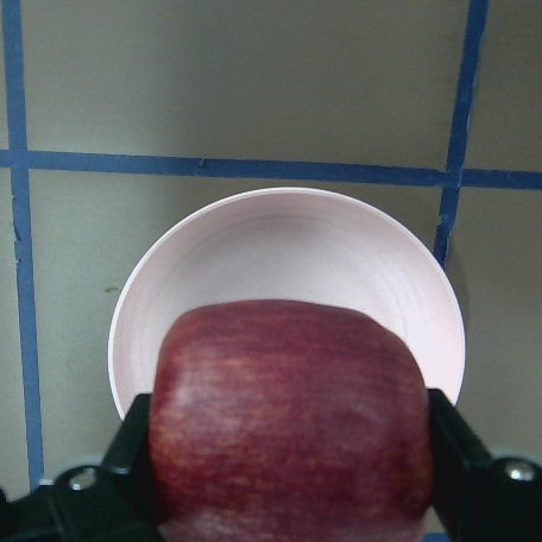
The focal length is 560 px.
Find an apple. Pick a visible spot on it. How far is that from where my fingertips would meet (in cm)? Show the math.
Where the fingertips would meet: at (286, 418), depth ~ 15.9 cm
Apple: at (290, 454), depth ~ 11.8 cm
Forward = object depth - fingertip depth = 11.8 - 15.9 = -4.1 cm
Right of the fingertips ~ -0.2 cm
Down from the fingertips ~ -0.2 cm
Straight-line distance = sqrt(forward**2 + right**2 + down**2) = sqrt((-4.1)**2 + (-0.2)**2 + (-0.2)**2) = 4.1 cm
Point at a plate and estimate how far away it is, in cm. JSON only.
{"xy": [303, 244], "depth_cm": 31.2}
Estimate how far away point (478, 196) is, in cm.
31.2
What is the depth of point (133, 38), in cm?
29.1
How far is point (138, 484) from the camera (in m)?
0.119
